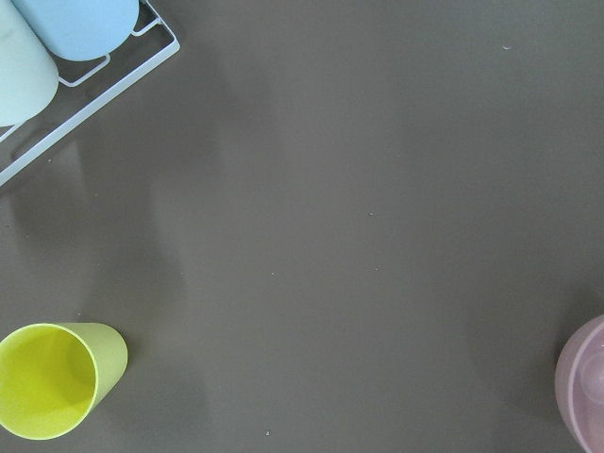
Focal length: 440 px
I need to know which of pixel [177, 309] and pixel [24, 332] is farther from the camera.
[A] pixel [177, 309] [B] pixel [24, 332]
A
If I'm looking through this camera, how far away is pixel [520, 203]?
[A] 383 millimetres [B] 227 millimetres [C] 134 millimetres
A
What depth does the camera see pixel [310, 110] at?
[A] 83 millimetres [B] 386 millimetres [C] 231 millimetres [D] 139 millimetres
B
In this picture, how far from the camera is pixel [315, 352]?
[A] 195 millimetres [B] 369 millimetres
B
